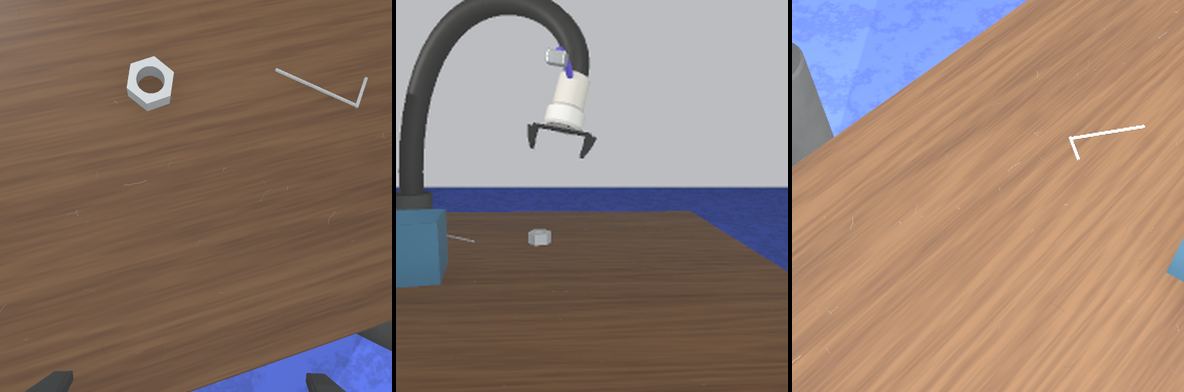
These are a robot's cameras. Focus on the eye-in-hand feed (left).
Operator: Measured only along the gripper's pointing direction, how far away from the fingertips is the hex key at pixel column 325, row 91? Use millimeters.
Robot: 197 millimeters
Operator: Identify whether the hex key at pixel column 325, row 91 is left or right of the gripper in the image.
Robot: right
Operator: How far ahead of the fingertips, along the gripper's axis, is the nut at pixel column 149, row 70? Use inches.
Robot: 6.7 inches
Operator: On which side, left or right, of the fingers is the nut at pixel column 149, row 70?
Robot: left
